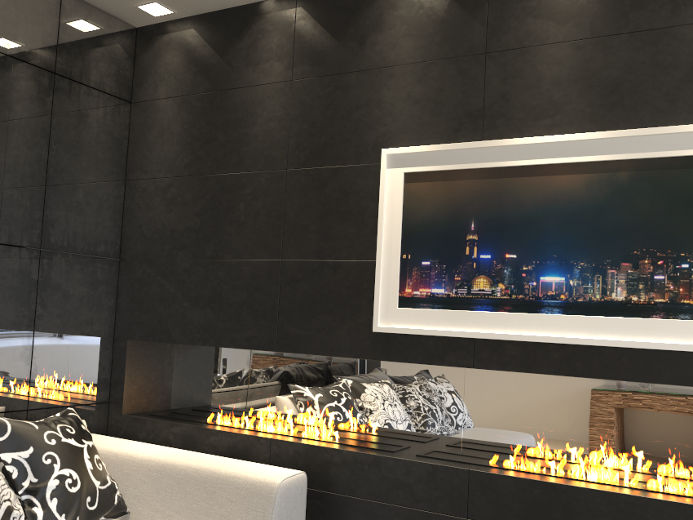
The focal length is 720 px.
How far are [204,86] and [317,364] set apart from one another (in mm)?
1561

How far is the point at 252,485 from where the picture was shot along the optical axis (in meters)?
2.91

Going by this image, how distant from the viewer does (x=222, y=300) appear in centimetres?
358

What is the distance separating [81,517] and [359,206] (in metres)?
1.72

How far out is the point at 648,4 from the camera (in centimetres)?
274

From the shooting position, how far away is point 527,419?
10.4 ft

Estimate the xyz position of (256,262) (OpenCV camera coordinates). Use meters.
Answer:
(-0.44, 0.01, 3.50)

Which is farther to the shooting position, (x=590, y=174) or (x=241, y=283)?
(x=241, y=283)

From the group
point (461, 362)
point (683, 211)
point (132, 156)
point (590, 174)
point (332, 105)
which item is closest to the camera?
point (683, 211)

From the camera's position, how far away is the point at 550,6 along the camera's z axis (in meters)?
2.92

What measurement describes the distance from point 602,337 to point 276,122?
1809mm

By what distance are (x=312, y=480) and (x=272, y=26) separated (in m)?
2.18

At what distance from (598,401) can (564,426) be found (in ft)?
0.59

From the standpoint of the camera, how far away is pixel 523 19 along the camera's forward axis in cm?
297

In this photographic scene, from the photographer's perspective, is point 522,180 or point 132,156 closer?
point 522,180

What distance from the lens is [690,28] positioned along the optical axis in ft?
8.72

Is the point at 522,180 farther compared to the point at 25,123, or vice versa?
the point at 25,123

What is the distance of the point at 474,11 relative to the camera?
3077 millimetres

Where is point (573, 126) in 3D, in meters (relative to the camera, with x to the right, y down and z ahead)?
(0.88, -0.52, 2.83)

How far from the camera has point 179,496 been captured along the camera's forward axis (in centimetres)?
305

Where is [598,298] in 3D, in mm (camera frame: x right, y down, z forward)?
(939, 143, 2713)

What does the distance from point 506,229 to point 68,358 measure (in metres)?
2.27

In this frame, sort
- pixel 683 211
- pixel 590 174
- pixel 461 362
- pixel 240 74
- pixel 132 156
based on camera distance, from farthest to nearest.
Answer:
pixel 132 156, pixel 240 74, pixel 461 362, pixel 590 174, pixel 683 211
